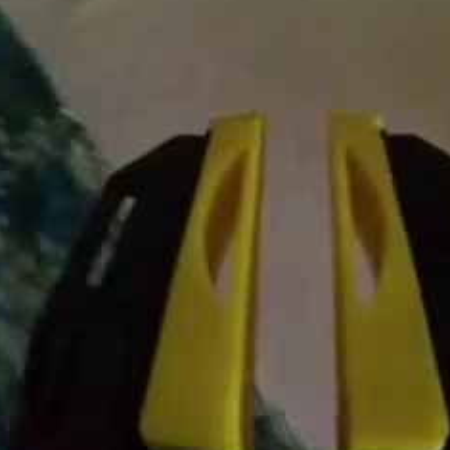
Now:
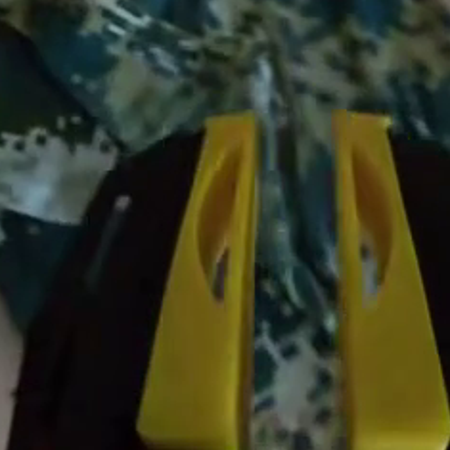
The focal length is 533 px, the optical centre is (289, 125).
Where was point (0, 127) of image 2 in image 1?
out of view
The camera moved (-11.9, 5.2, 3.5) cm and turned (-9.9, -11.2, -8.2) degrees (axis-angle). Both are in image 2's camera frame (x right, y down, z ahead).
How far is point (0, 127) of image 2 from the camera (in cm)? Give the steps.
Same point in image 1: out of view, so can't triangulate
Depth ≈ 27.7 cm
